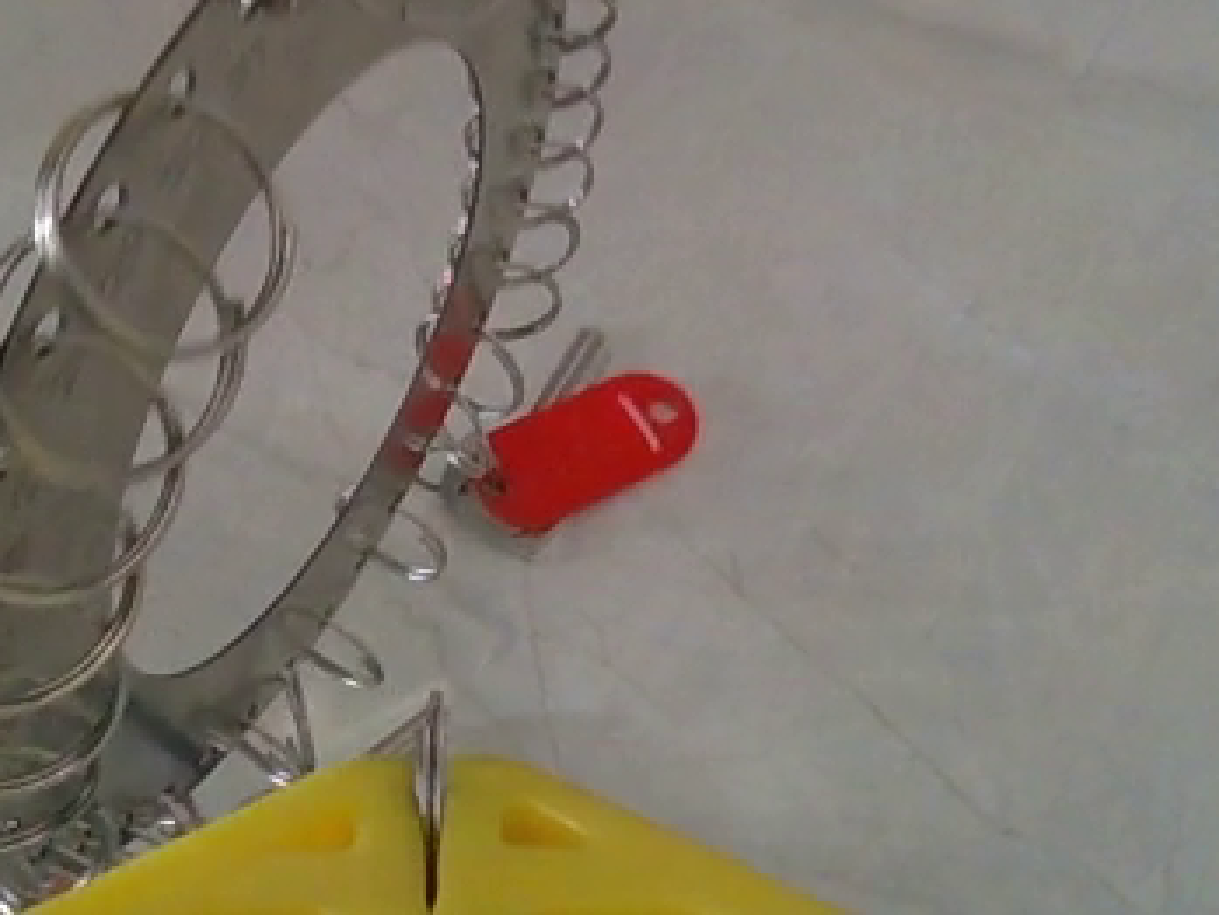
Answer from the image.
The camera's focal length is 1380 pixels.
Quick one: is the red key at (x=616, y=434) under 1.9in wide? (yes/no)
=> Yes
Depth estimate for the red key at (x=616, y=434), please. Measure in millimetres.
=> Approximately 262mm.
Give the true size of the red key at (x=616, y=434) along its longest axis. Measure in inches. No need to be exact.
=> Around 2in, longest side.
